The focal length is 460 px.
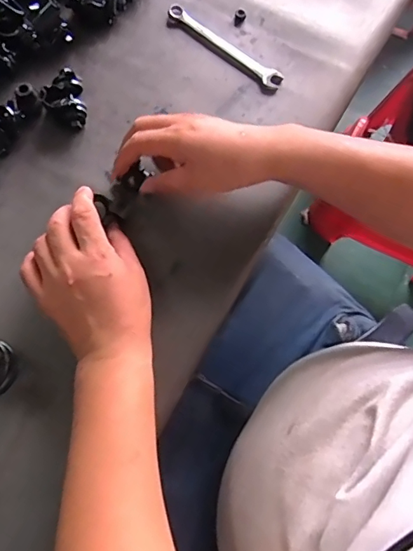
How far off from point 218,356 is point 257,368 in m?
0.04

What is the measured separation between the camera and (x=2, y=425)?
40.2 cm

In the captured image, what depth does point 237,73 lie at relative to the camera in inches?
20.33

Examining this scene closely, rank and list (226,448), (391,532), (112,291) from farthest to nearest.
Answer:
1. (226,448)
2. (112,291)
3. (391,532)

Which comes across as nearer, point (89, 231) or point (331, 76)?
point (89, 231)

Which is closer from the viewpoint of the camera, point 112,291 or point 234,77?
point 112,291

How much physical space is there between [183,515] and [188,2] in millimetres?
564

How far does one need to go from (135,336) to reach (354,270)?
3.262 ft

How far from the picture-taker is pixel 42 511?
0.40 metres

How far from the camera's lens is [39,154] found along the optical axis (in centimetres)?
46.5

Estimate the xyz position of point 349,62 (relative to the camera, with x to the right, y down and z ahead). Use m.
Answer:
(0.165, -0.250, 0.532)

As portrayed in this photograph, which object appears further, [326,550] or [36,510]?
[36,510]

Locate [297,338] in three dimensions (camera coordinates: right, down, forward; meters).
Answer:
(0.100, 0.066, 0.559)

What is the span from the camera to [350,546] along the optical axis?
32.6cm

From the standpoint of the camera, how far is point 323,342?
0.56 meters

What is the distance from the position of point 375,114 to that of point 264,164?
0.84 m

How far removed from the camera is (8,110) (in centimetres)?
44.6

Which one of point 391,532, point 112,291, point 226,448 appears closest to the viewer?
point 391,532

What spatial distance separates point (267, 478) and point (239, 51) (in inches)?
17.26

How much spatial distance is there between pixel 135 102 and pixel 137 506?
379mm

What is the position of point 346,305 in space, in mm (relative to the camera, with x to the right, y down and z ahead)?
(166, 31, 597)

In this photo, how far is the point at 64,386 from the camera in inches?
16.53

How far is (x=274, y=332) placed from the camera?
55.8 centimetres
